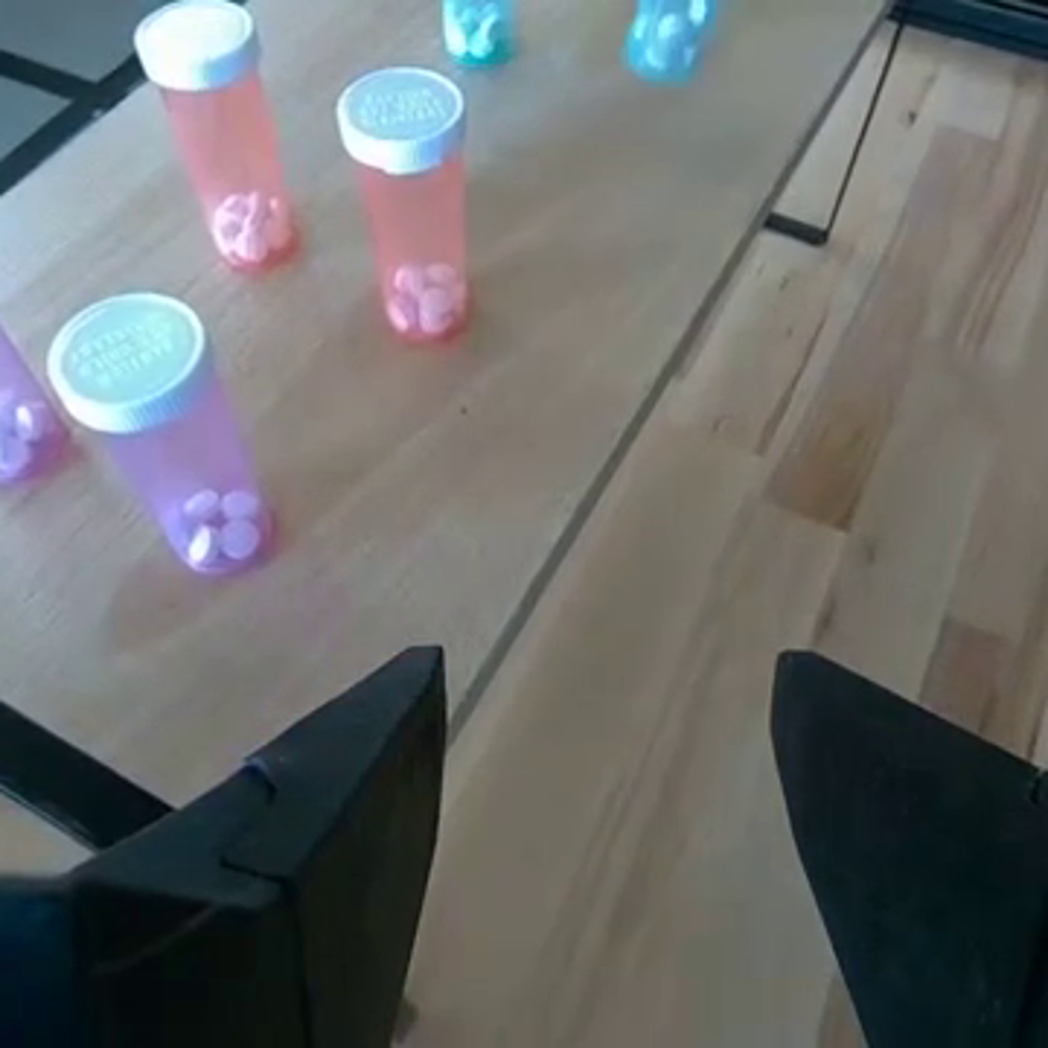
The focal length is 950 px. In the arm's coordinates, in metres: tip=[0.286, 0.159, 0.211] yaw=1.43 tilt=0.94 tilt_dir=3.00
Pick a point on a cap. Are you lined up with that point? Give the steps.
Cap: pixel (403, 103)
Going straight down, the gripper lands at: (580, 987)
Gap right in the image: about -0.039 m
Gap up in the image: about 0.139 m
Image right, in the arm's axes = (cos(yaw), sin(yaw)) = (cos(1.43), sin(1.43)) = (0.140, 0.990)
Image up, in the arm's axes = (-sin(yaw), cos(yaw)) = (-0.990, 0.140)
Move = gap right * image right + gap up * image up = -0.039 * (0.140, 0.990) + 0.139 * (-0.990, 0.140) = (-0.143, -0.019) m
Goal = tip + move = (0.286, 0.159) + (-0.143, -0.019) = (0.143, 0.140) m
Distance to move = sqrt((-0.143)^2 + (-0.019)^2) = 0.144 m
Lined up (within 0.02 m)? 0.144 >= 0.02, so no
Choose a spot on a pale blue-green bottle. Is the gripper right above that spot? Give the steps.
Pale blue-green bottle: pixel (481, 48)
Going straight down, the gripper lands at: (580, 987)
Gap right in the image: about -0.030 m
Gap up in the image: about 0.254 m
Image right, in the arm's axes = (cos(yaw), sin(yaw)) = (cos(1.43), sin(1.43)) = (0.140, 0.990)
Image up, in the arm's axes = (-sin(yaw), cos(yaw)) = (-0.990, 0.140)
Move = gap right * image right + gap up * image up = -0.030 * (0.140, 0.990) + 0.254 * (-0.990, 0.140) = (-0.256, 0.006) m
Goal = tip + move = (0.286, 0.159) + (-0.256, 0.006) = (0.030, 0.165) m
Distance to move = sqrt((-0.256)^2 + 0.006^2) = 0.256 m
Lined up (within 0.02 m)? 0.256 >= 0.02, so no
